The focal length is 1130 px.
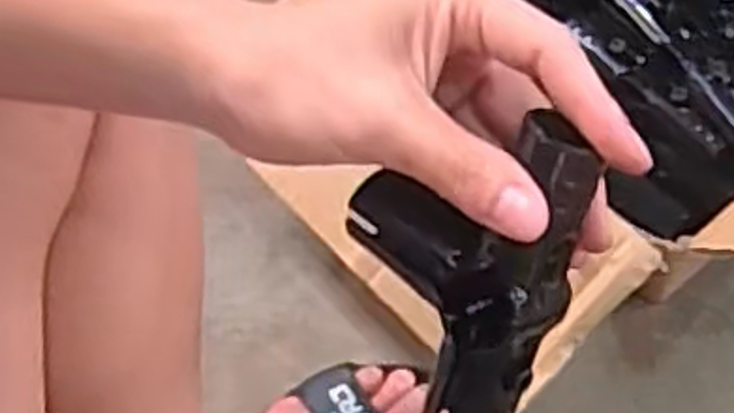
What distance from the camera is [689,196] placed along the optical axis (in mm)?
659

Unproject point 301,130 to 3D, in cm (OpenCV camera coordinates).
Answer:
(-2.0, -2.4, 36.3)

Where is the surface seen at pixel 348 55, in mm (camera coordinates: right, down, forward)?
(-6, -48, 363)

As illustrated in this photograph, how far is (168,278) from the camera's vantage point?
581 mm

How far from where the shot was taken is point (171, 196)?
568 mm

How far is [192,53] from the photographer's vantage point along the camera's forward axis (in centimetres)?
37.2

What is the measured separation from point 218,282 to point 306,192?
0.14 meters

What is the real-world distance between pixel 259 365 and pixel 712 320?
31.5 centimetres

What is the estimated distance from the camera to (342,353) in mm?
807

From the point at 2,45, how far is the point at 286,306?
441 mm

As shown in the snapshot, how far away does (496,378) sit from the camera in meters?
0.39

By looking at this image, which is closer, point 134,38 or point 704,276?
point 134,38

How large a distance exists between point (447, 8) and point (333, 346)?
0.47 metres

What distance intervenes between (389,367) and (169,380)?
0.648ft

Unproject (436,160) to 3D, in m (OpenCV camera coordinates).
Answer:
(0.022, -0.014, 0.351)

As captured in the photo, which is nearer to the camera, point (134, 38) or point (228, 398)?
point (134, 38)

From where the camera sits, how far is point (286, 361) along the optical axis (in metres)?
0.81

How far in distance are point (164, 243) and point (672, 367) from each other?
378mm

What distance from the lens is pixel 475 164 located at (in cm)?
35.0

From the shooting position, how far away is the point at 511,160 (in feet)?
1.15
